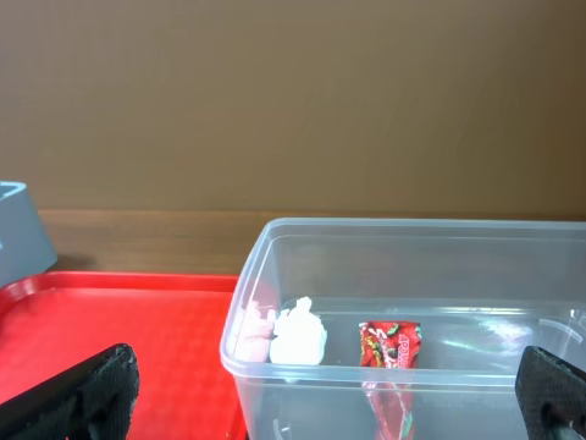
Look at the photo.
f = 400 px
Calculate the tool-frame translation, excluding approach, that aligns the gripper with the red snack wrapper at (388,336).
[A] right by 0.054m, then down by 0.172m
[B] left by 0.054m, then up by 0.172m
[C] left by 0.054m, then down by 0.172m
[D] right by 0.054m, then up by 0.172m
[A] right by 0.054m, then down by 0.172m
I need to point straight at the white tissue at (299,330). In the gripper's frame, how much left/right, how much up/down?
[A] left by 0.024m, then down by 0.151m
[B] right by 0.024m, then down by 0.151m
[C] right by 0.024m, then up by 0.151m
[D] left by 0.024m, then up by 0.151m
[A] left by 0.024m, then down by 0.151m
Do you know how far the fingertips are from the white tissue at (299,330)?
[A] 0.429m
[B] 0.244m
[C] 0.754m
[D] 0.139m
[B] 0.244m
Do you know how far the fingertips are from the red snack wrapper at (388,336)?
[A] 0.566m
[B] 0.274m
[B] 0.274m
